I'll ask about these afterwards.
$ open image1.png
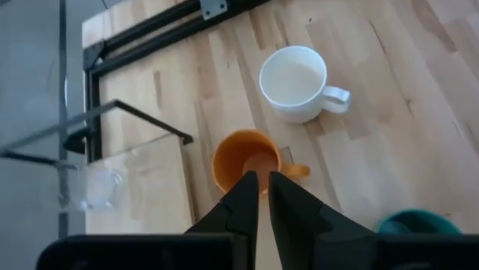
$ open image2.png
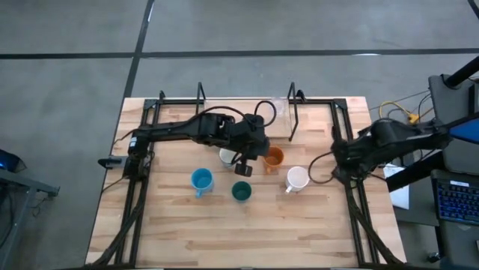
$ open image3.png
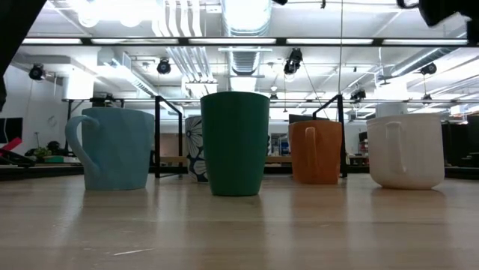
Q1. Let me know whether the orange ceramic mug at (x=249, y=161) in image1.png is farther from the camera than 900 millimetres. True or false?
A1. false

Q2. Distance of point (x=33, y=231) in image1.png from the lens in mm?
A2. Maybe 1644 millimetres.

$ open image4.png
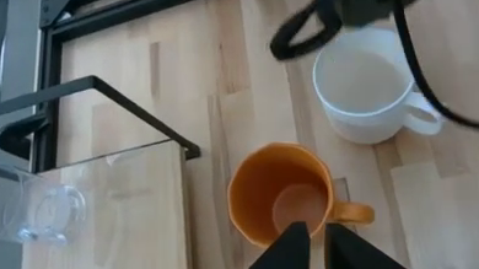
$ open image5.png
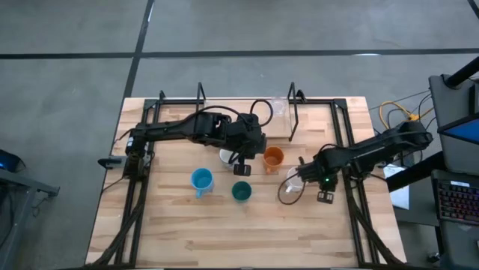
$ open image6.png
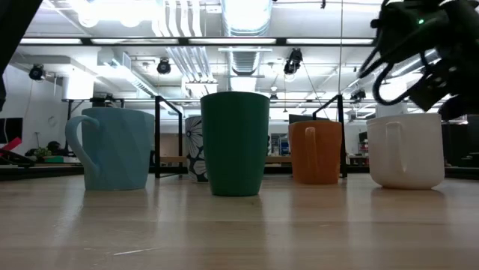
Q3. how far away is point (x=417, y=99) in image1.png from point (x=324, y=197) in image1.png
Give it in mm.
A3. Approximately 190 millimetres.

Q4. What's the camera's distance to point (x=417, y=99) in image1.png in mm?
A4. About 354 millimetres from the camera.

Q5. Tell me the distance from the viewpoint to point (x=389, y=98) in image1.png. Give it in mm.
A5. Estimated at 367 millimetres.

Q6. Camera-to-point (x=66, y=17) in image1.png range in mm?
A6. 2149 millimetres.

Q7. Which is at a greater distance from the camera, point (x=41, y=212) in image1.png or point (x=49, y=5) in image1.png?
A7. Looks like point (x=49, y=5) in image1.png.

